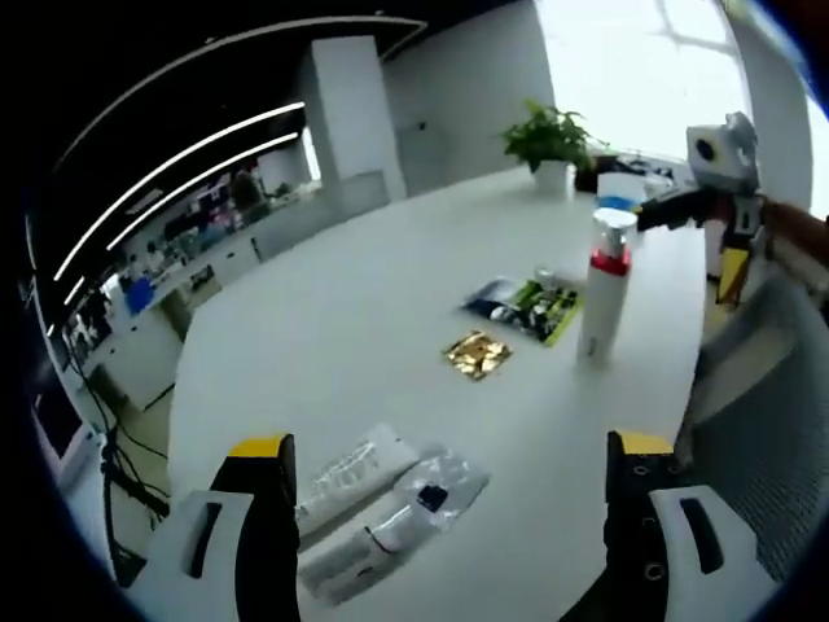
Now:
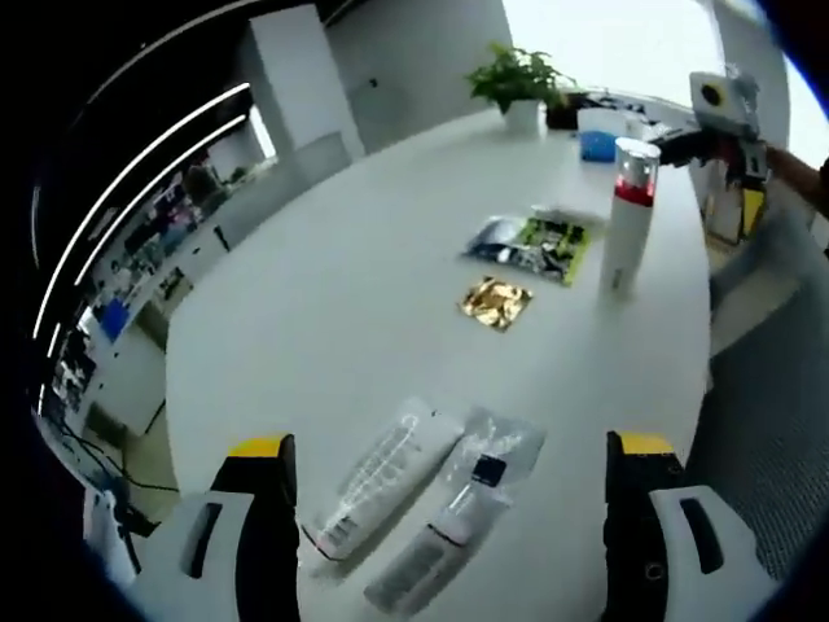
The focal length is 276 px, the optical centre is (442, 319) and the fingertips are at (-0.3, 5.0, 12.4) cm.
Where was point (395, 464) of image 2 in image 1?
[354, 472]
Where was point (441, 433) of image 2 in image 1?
[398, 456]
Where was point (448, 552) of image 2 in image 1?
[375, 556]
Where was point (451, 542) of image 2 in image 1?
[382, 548]
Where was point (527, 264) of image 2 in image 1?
[516, 324]
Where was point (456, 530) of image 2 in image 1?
[388, 539]
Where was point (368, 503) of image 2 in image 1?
[324, 499]
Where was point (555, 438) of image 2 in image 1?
[499, 481]
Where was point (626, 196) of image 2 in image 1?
[601, 266]
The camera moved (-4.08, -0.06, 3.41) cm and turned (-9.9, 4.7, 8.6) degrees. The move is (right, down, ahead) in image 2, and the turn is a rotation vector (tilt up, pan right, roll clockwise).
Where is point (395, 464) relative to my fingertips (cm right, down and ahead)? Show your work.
Match in image 1: (354, 472)
Lens distortion: too large to triangulate
Depth by eye: about 18.6 cm
Right of the camera: about -3.6 cm
Down from the camera: about 11.0 cm
From the fingertips = (right, down, depth) - fingertips = (-3.6, 11.0, 18.6) - (-0.3, 5.0, 12.4) = (-3.3, 6.0, 6.2) cm
Would the fingertips close on that exact spot? no
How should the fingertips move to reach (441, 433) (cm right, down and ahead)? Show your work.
Match in image 1: (398, 456)
Lens distortion: small
Corrected for the turn = (398, 456) rotated by (9.9, -4.7, -8.6) degrees = (395, 408)
Disparity in x = 395 - 441 = -46 px
Pixels from centre = 395 - 442 = -47 px
Depth = (focal length * move right - pixels from centre * move ahead) / disparity = (276 * (-4.08) - (-47) * 3.41) / (-46) = (-1126.08 - (-160.27)) / (-46) = -965.81 / (-46) = 21.0 cm
Right of the camera: about -0.1 cm
Down from the camera: about 9.3 cm
From the fingertips = (right, down, depth) - fingertips = (-0.1, 9.3, 21.0) - (-0.3, 5.0, 12.4) = (0.2, 4.3, 8.6) cm
Would the fingertips close on that exact spot? no
